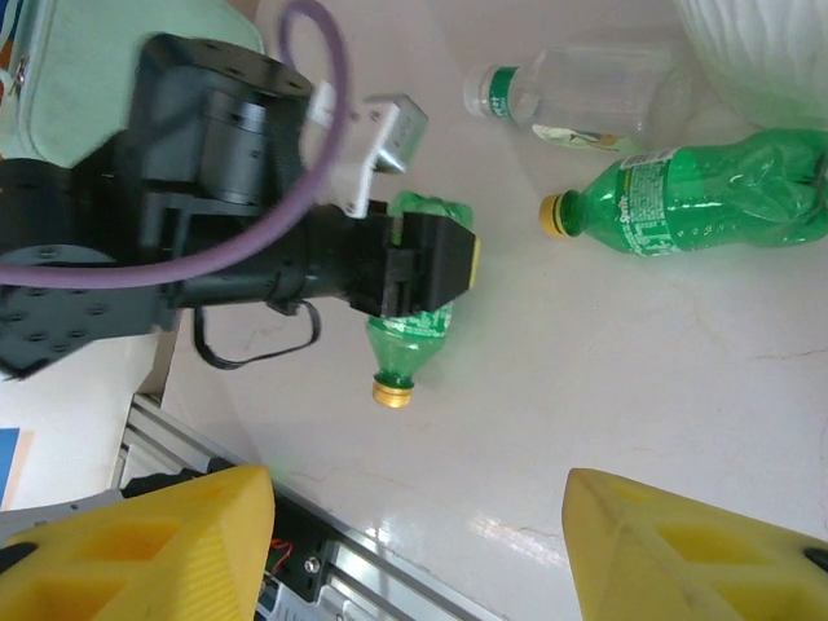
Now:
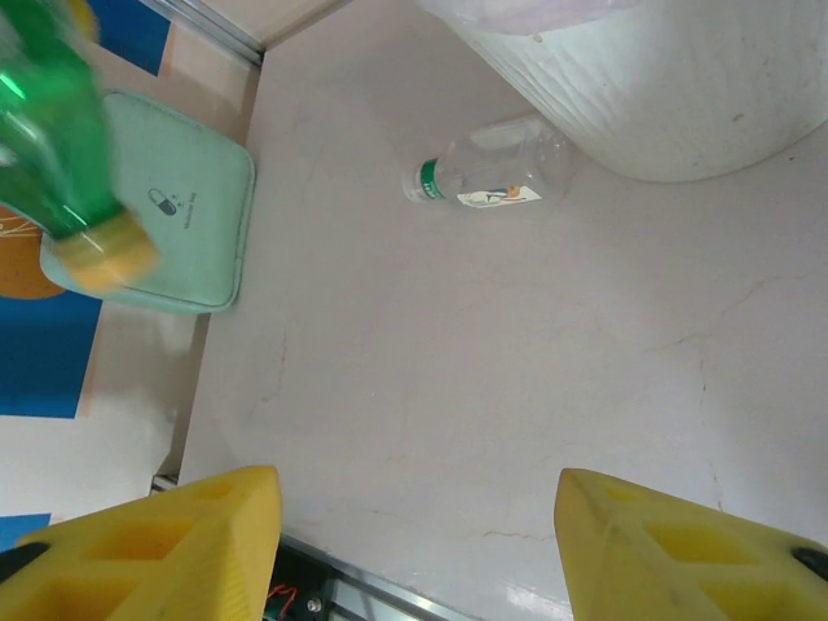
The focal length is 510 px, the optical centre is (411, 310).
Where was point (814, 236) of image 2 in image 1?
out of view
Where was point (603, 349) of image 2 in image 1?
[699, 347]
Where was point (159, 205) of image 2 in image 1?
hidden
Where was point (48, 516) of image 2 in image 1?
[16, 432]
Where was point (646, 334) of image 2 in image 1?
[760, 338]
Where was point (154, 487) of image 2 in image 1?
[134, 405]
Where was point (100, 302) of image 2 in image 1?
hidden
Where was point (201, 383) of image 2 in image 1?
hidden
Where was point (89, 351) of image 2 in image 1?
hidden
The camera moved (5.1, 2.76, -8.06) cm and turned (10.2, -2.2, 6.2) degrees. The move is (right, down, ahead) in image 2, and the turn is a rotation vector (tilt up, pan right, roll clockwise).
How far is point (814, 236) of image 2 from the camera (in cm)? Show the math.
Match in image 1: out of view, so can't triangulate
Estimated depth: about 31.2 cm
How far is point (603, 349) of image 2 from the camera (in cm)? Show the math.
Match in image 1: (699, 347)
Lens distortion: small
Without the rotation = (699, 347) rotated by (-10.2, 2.2, -6.2) degrees = (740, 408)
Disparity in x = 740 - 603 = 137 px
Pixels from centre = 740 - 411 = 329 px
Depth = (focal length * move right - pixels from centre * move ahead) / disparity = (510 * 5.1 - 329 * (-8.06)) / 137 = (2601 - (-2651.74)) / 137 = 5252.74 / 137 = 38.3 cm
